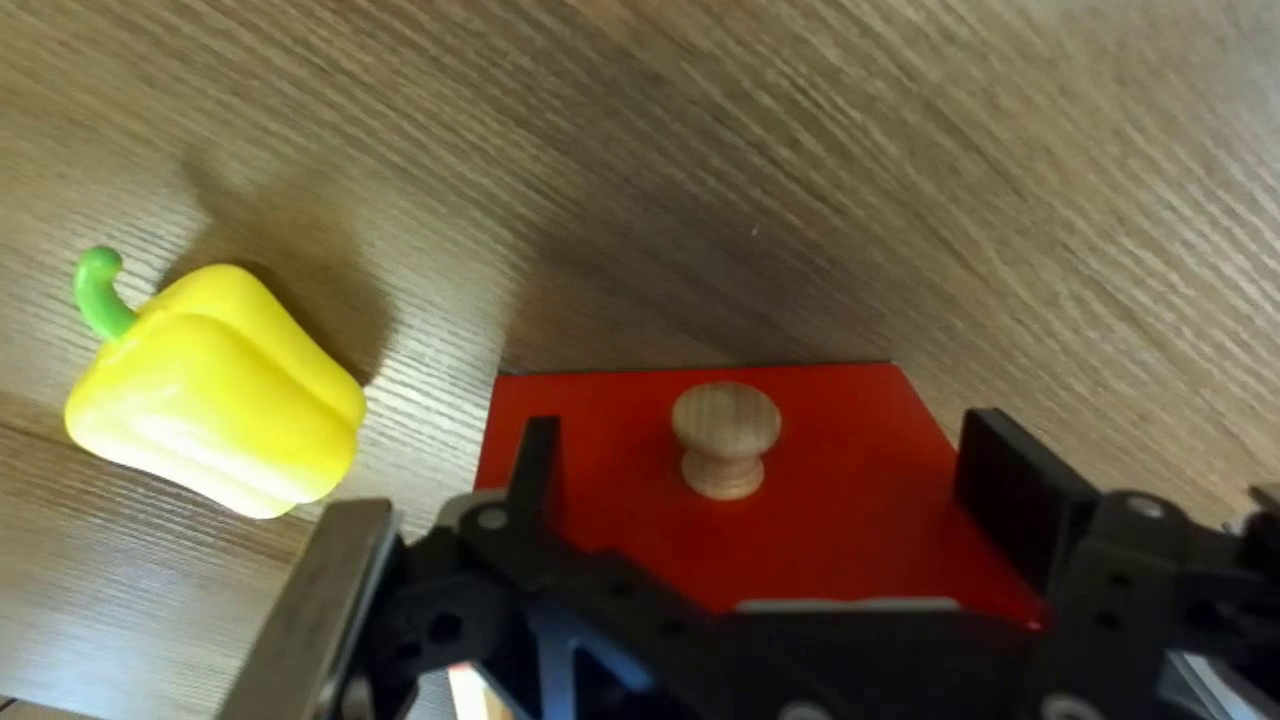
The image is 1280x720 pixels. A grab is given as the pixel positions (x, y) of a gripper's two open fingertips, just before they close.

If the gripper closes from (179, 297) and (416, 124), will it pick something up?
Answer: No

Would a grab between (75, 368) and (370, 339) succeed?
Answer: Yes

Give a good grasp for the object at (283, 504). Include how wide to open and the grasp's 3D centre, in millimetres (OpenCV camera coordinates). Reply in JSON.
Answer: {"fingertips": [[50, 329], [419, 390]], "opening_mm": 89, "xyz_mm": [-103, 0, 189]}

